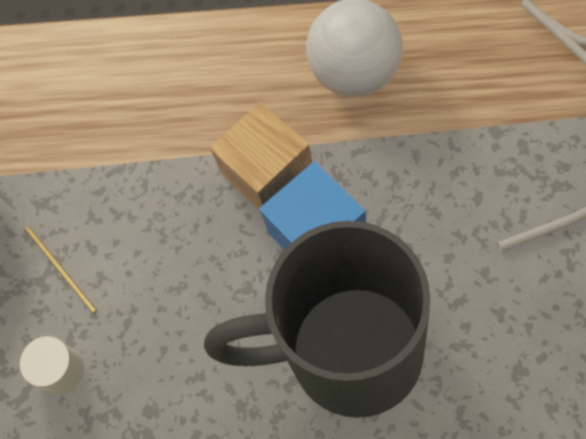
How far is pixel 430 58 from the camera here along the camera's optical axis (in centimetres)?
55.6

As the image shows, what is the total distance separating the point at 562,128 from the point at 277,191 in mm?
171

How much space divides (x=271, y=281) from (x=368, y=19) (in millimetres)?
181

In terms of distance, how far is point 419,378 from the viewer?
1.593ft

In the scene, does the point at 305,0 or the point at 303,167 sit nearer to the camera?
the point at 303,167

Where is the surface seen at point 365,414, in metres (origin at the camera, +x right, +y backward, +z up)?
(0.038, -0.473, -0.102)

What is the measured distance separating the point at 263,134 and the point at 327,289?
0.093 meters

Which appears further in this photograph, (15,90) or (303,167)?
(15,90)

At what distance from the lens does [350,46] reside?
1.652 feet

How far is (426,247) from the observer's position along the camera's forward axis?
1.677ft

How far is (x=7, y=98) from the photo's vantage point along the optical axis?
57.9 cm

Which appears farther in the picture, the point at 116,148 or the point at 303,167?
the point at 116,148

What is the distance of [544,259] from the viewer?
50.1cm

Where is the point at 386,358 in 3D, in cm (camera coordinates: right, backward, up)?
(5.1, -48.7, -7.5)

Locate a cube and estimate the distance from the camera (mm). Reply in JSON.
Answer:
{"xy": [261, 155], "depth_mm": 499}

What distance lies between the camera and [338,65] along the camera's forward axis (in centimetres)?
50.9

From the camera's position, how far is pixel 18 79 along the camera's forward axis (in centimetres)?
58.3

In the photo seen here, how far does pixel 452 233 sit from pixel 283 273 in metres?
0.138
